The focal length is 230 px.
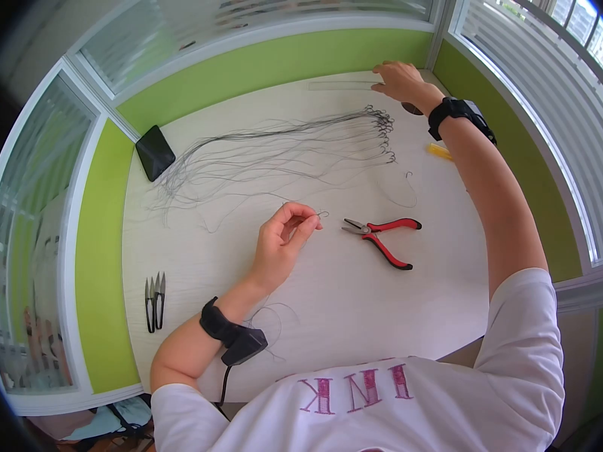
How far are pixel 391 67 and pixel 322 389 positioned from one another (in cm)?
48.1

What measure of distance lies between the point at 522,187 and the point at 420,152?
635mm

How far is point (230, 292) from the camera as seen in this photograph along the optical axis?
29.0 centimetres

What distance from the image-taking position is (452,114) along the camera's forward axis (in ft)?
0.744

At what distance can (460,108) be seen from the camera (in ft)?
0.749

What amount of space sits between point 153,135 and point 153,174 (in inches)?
5.01

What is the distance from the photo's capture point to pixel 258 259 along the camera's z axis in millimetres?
282

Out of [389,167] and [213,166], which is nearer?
[389,167]

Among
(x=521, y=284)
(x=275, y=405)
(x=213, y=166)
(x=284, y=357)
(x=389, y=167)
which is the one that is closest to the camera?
(x=521, y=284)

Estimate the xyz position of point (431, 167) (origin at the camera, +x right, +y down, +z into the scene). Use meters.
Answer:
(0.231, -0.105, 0.356)

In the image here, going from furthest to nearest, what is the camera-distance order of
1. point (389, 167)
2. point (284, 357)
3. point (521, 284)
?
point (389, 167), point (284, 357), point (521, 284)

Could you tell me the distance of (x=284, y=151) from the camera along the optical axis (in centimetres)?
39.5

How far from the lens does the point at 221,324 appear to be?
26.9 centimetres

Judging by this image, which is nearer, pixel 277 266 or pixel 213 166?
pixel 277 266

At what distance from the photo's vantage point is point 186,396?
8.09 inches

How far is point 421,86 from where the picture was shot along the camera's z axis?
0.877 ft

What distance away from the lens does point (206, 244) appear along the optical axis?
36.2 cm

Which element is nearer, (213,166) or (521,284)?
(521,284)

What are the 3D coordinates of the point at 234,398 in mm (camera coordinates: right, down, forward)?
(-115, 286, 293)

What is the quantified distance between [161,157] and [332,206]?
1.274 ft

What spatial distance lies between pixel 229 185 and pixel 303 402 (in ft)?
1.141

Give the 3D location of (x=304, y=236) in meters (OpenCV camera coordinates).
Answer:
(0.003, 0.012, 0.277)

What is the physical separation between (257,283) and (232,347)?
4.06 inches
